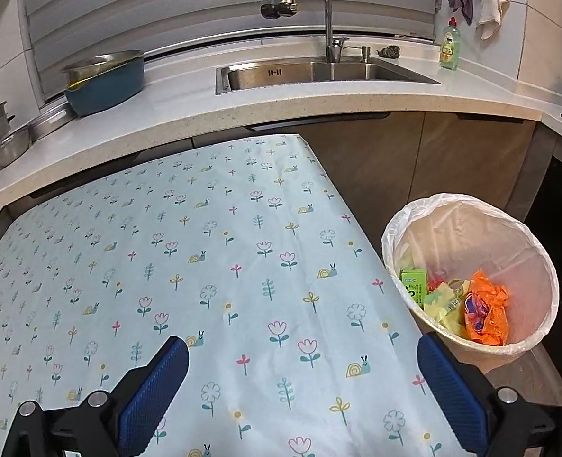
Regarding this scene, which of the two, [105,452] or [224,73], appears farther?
[224,73]

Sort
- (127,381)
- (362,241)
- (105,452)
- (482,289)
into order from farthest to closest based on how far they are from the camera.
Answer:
(482,289) → (362,241) → (127,381) → (105,452)

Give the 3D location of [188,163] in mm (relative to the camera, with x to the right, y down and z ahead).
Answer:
(-158, -111, 473)

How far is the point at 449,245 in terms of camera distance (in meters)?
0.418

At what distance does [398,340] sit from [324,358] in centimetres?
6.1

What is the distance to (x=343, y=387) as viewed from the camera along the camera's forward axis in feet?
0.608

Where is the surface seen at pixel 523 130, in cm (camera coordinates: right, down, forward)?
(75.0, -33.2, 64.3)

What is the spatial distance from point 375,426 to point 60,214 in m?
0.570

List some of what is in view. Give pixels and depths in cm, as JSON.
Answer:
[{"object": "crumpled orange wrapper", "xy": [487, 311], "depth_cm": 34.0}, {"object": "flowered tablecloth", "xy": [214, 285], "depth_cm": 27.0}]

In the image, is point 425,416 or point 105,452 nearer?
point 105,452

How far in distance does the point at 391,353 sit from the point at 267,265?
0.468 ft

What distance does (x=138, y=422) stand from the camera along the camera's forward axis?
0.065 m

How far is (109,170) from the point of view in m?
0.501

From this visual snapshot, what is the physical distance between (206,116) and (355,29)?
85.6 centimetres

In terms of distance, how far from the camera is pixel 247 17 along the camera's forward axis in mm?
852

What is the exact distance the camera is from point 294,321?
0.234 m

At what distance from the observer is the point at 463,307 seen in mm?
344

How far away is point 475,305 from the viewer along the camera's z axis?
0.346m
